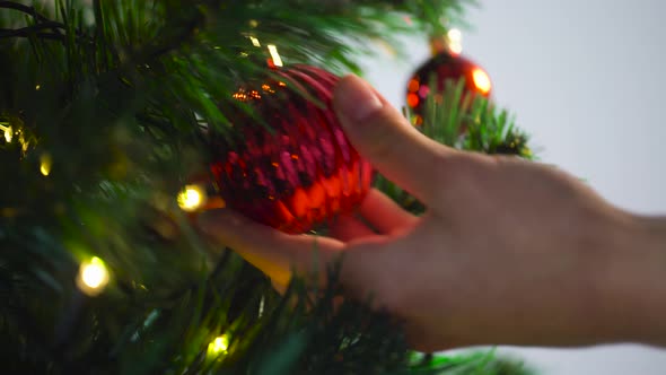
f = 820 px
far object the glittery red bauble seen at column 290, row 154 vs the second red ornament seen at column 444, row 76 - The second red ornament
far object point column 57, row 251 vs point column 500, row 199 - Point column 500, row 199
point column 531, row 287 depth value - 308 millimetres
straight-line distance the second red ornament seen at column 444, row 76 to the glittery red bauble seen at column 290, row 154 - 353 millimetres
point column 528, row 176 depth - 316 millimetres
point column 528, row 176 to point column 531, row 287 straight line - 42 millimetres
